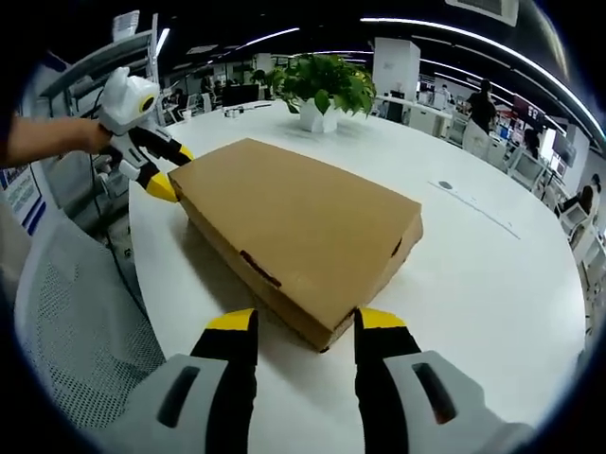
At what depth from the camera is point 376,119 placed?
35.26 inches

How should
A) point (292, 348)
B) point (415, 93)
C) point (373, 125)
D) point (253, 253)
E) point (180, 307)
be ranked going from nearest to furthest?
point (253, 253) < point (292, 348) < point (180, 307) < point (373, 125) < point (415, 93)

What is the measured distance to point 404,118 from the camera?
3916 mm

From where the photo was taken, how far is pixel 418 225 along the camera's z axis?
17.0 cm

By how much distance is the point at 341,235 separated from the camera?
0.138 metres

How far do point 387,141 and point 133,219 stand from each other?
772 mm

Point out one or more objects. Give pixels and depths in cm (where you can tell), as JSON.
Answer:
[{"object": "potted green plant", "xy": [321, 85], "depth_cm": 49.6}, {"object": "grey mesh chair", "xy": [76, 321]}]

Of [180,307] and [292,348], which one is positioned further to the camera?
[180,307]

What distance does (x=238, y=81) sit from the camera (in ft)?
16.072

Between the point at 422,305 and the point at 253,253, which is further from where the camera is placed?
the point at 422,305

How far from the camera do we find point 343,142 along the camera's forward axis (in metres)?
0.570

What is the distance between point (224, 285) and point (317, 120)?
597 mm

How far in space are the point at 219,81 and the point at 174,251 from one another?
6.540 metres

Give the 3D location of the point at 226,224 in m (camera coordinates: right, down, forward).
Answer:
(-0.064, 0.001, 0.156)

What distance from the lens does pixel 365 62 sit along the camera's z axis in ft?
13.911

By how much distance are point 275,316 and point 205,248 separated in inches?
5.55

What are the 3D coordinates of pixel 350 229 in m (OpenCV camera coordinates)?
(0.034, 0.004, 0.143)

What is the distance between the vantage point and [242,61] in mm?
4551
